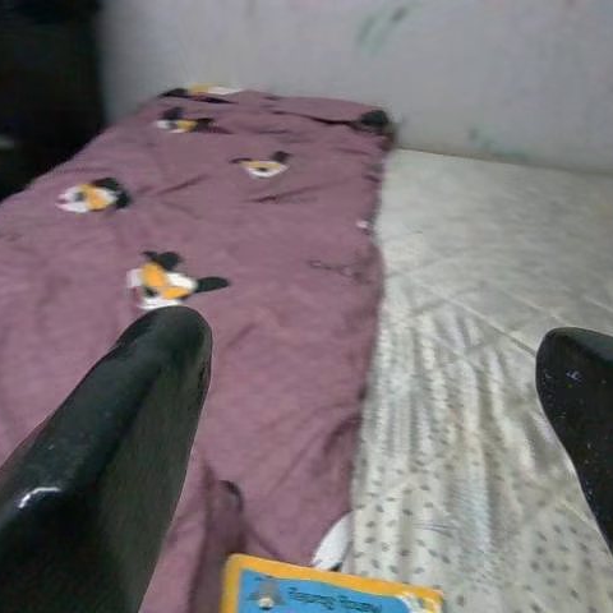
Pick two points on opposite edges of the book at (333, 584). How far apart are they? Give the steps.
True size: about 12.9 cm
Edges: (224, 584), (405, 584)
Apparent size = 405 - 224 = 181 px
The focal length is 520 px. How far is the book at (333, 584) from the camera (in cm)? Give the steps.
Distance from the camera = focal length * true size / apparent size = 520 * 12.9 / 181 = 37.1 cm
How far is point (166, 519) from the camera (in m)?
0.082
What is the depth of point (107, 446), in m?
0.060
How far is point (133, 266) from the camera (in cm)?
68.0
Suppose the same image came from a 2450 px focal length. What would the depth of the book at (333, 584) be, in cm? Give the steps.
Distance from the camera = focal length * true size / apparent size = 2450 * 12.9 / 181 = 174.6 cm
